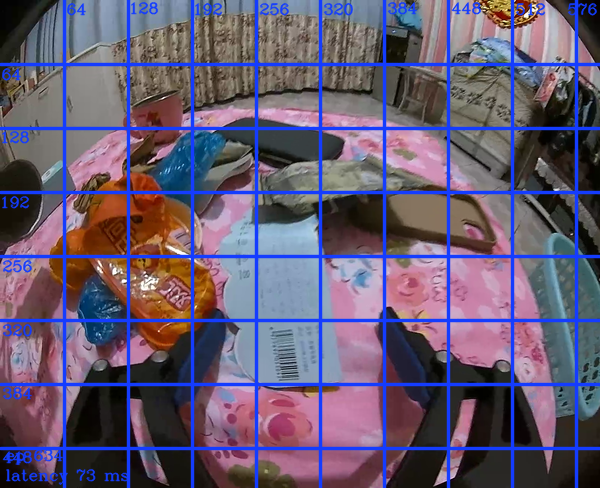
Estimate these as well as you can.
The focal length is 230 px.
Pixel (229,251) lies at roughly 121 mm from the camera.
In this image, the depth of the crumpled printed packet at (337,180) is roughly 159 mm.
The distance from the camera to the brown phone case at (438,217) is 187 mm.
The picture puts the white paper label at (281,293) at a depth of 111 mm.
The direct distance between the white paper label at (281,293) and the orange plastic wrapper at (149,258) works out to 81 mm.
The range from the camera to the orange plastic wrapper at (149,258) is 115 mm.
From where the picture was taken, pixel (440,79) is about 1471 mm away.
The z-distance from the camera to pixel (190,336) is 81 mm.
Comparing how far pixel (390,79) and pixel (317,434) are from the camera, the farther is pixel (390,79).
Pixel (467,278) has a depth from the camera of 146 mm.
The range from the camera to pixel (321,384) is 96 mm.
